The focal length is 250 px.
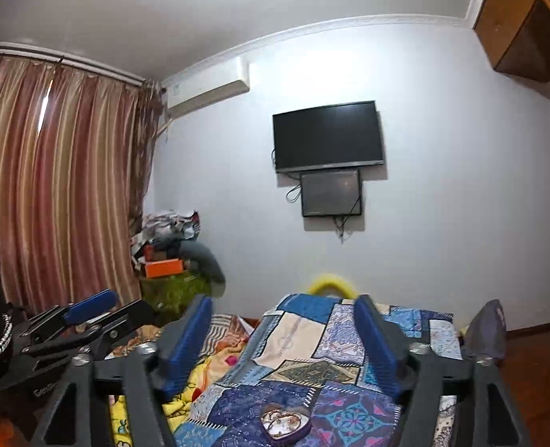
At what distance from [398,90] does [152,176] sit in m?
2.331

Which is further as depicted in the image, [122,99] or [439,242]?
[122,99]

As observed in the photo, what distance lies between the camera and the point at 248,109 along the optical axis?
5.982ft

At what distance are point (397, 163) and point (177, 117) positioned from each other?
201.2cm

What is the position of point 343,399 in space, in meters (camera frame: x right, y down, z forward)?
(0.146, 0.375, 0.413)

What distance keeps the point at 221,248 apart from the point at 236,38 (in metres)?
1.865

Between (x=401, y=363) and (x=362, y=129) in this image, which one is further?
(x=362, y=129)

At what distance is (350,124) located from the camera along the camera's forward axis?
4.772 ft

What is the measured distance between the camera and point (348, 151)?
147.4 cm

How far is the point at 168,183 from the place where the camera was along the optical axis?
2.184 m

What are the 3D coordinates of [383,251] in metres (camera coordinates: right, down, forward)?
(0.701, 0.174, 1.484)

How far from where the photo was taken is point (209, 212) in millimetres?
2005

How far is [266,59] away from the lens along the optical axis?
68.33 inches

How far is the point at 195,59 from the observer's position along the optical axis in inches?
75.63

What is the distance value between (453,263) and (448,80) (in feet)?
4.223

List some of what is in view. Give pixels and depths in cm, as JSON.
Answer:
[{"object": "bedspread", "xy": [300, 340], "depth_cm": 78.2}]

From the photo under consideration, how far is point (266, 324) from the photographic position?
855mm

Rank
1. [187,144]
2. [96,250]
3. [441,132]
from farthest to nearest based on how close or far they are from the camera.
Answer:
[187,144], [96,250], [441,132]
